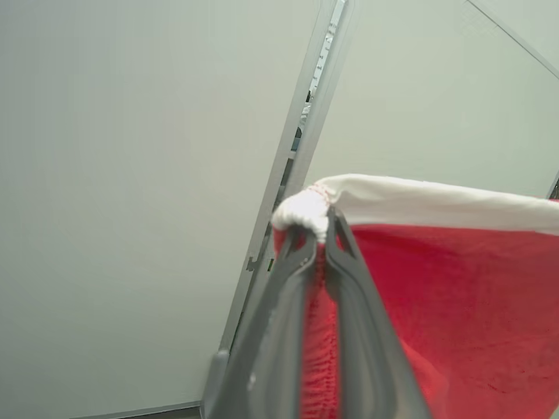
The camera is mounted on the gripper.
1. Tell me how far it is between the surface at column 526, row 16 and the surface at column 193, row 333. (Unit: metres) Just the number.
1.246
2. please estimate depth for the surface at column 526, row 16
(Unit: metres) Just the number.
0.695
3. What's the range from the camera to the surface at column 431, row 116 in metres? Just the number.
0.710
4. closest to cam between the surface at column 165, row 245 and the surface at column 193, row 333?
surface at column 165, row 245
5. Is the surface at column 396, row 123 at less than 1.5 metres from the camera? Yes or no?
Yes.
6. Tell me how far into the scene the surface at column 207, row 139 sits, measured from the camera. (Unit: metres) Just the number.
0.566
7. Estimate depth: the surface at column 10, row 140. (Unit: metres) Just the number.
0.471
